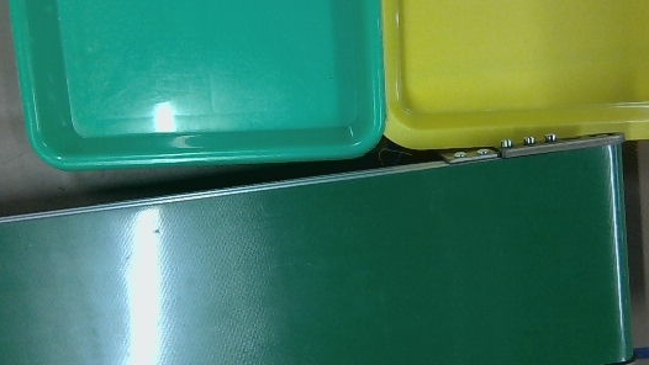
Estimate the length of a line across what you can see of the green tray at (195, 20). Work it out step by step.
Real size ~ 24.9 cm
Edge pixels: (14, 26), (379, 12)
Apparent size = sqrt((379 - 14)**2 + (26 - 12)**2) = 365 px
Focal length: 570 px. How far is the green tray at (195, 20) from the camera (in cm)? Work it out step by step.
Depth = focal length * real size / apparent size = 570 * 24.9 / 365 = 38.9 cm
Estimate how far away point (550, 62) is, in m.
0.421
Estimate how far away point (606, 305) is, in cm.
38.1
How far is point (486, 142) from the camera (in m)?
0.404
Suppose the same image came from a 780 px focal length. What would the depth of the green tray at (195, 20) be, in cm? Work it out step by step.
Depth = focal length * real size / apparent size = 780 * 24.9 / 365 = 53.2 cm
